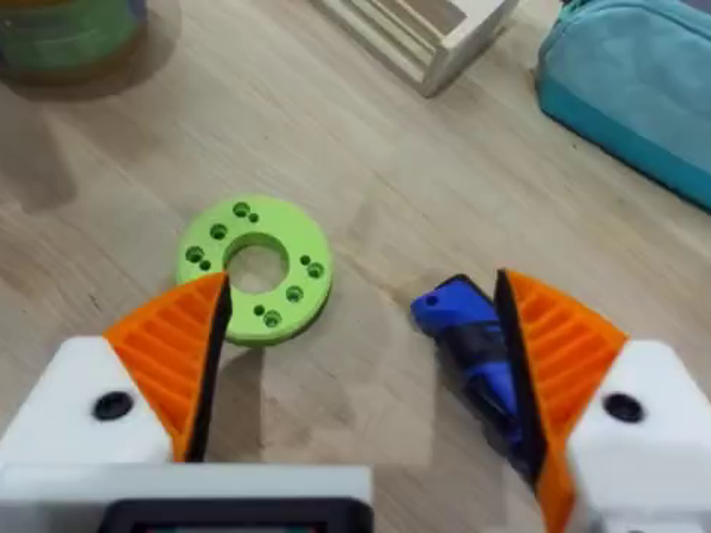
<question>is the screwdriver seen at (473, 348) closer than 0.1 metres to the camera
Yes or no?</question>
<answer>No.</answer>
<question>The teal pouch seen at (677, 104) — depth?</question>
<answer>Looks like 0.369 metres.</answer>
<question>At what distance from the camera does the holder seen at (256, 270) appear?</question>
<answer>0.329 metres, roughly.</answer>
<question>Length of the straight line joining the holder seen at (256, 270) and the teal pouch seen at (677, 104)?</question>
<answer>Close to 0.305 metres.</answer>
